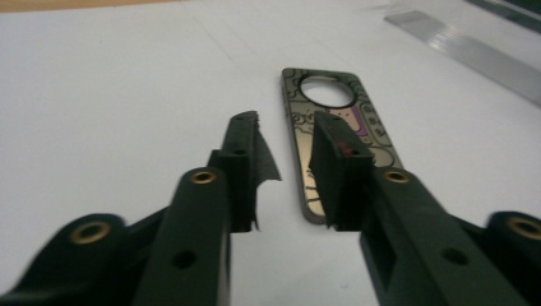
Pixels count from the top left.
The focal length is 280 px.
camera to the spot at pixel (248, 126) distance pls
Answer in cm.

10.1

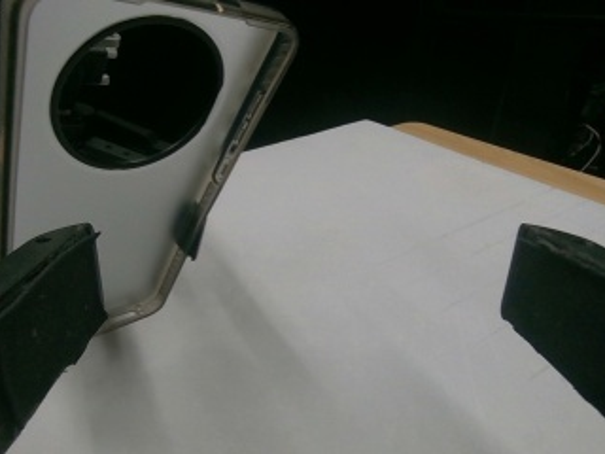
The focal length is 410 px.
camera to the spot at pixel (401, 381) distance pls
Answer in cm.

22.7

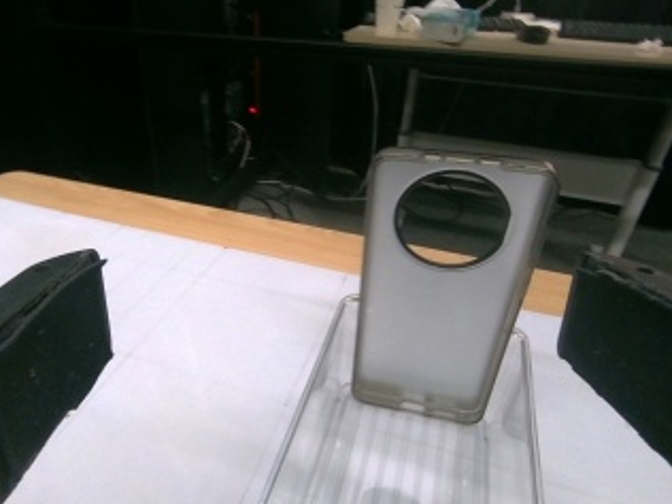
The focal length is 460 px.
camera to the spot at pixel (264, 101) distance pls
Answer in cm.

203.3

